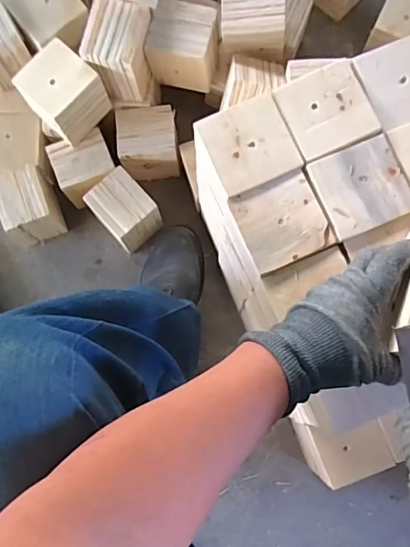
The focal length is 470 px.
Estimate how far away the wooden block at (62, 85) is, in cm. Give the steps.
Endpoints: (31, 59), (97, 125)
Physical size: about 14.0 cm
Size in pixels = sqrt((97 - 31)^2 + (125 - 59)^2) = 93 px
Distance from the camera = focal length * physical size / size in pixels = 470 * 14.0 / 93 = 70.8 cm
